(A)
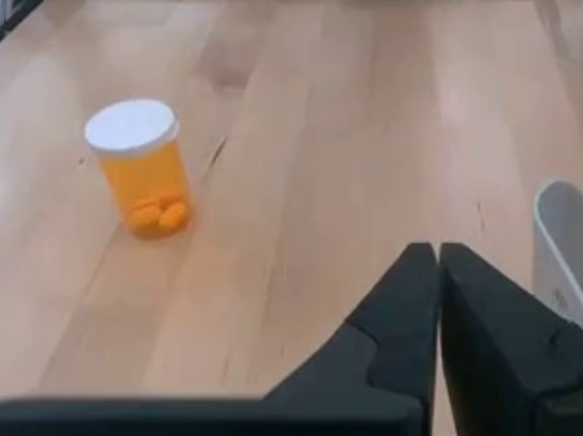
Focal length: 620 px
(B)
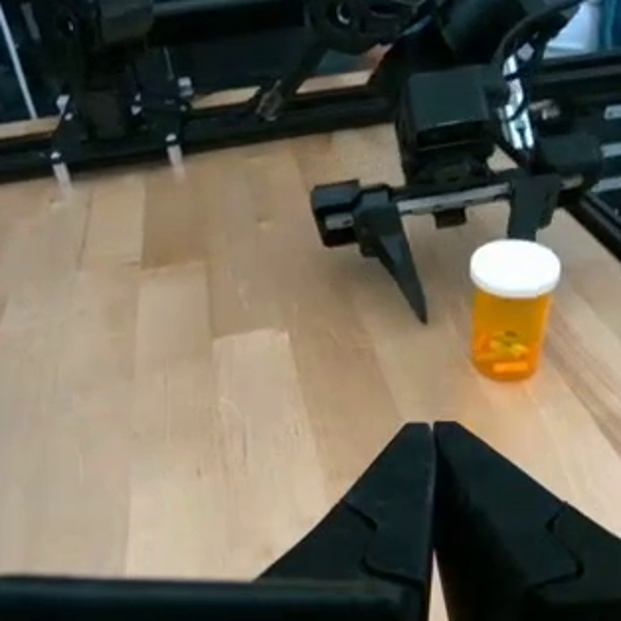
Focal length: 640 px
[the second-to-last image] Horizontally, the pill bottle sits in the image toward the left.
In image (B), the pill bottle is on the right.
